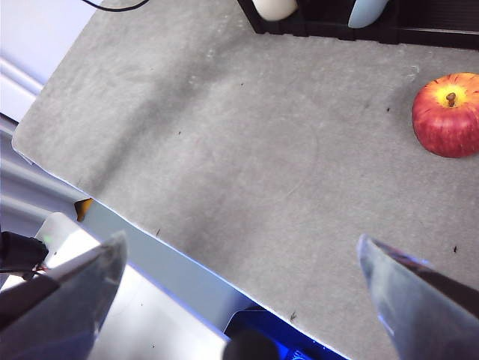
Prompt: From the tips of the fingers, how far forward along the approach axis is the apple, in cm?
Response: approximately 18.4 cm

Prompt: Exercise: find the lateral displacement from the fingertips to the apple. Report lengths in cm.
Response: right by 17.6 cm

